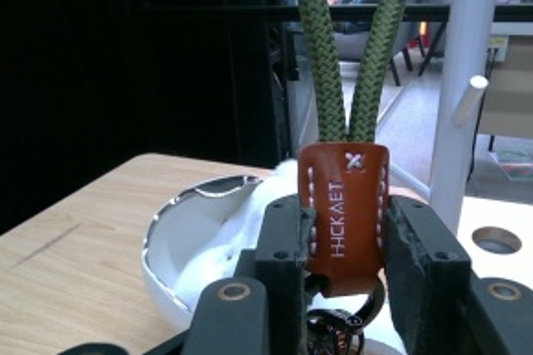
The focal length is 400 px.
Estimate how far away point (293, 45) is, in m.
1.531
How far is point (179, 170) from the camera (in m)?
0.605
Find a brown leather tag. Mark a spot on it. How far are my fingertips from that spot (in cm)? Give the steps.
Where the fingertips would meet: pixel (345, 230), depth ≈ 11.2 cm
Brown leather tag: pixel (342, 166), depth ≈ 9.1 cm
Ahead = object depth - fingertip depth = 9.1 - 11.2 = -2.1 cm
Right of the fingertips ≈ -0.2 cm
Down from the fingertips ≈ -1.6 cm
Straight-line distance = √(ahead² + right² + down²) = √((-2.1)² + (-0.2)² + (-1.6)²) = 2.6 cm
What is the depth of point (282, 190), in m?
0.274
